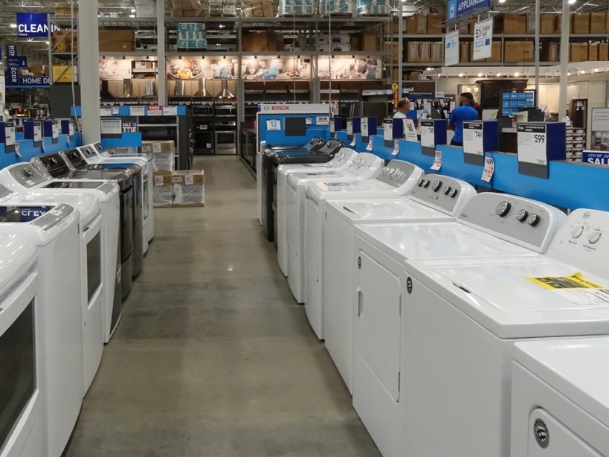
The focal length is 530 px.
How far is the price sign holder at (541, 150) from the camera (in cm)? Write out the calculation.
Edge pixels: (542, 121), (542, 178)
Physical size ≈ 23.0 cm
Size in pixels = 178 - 121 = 57 px
Distance from the camera = focal length · physical size / size in pixels = 530 · 23.0 / 57 = 213.9 cm
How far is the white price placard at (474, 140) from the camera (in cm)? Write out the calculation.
Edge pixels: (474, 121), (474, 154)
Physical size ≈ 17.2 cm
Size in pixels = 154 - 121 = 33 px
Distance from the camera = focal length · physical size / size in pixels = 530 · 17.2 / 33 = 276.2 cm
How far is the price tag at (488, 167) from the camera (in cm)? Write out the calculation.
Edge pixels: (490, 154), (485, 182)
Physical size ≈ 13.8 cm
Size in pixels = √((490 - 485)² + (182 - 154)²) = 28 px
Distance from the camera = focal length · physical size / size in pixels = 530 · 13.8 / 28 = 261.2 cm
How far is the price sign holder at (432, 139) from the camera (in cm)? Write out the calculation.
Edge pixels: (432, 119), (432, 156)
Physical size ≈ 23.1 cm
Size in pixels = 156 - 119 = 37 px
Distance from the camera = focal length · physical size / size in pixels = 530 · 23.1 / 37 = 330.9 cm
